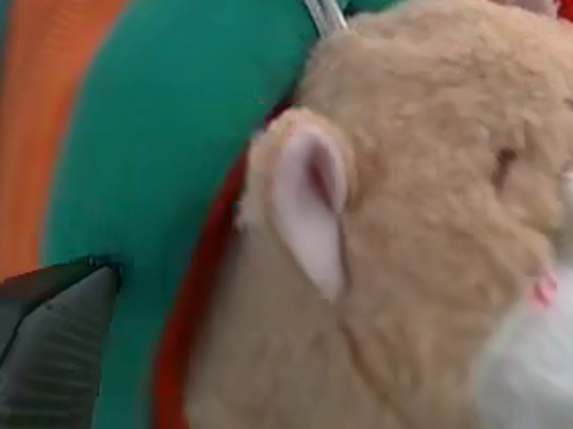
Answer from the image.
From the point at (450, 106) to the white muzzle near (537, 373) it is 3.1 centimetres.
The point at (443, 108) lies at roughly 9.2 centimetres from the camera.
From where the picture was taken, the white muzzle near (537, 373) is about 8.4 centimetres away.
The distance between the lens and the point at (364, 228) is 8.9 centimetres.
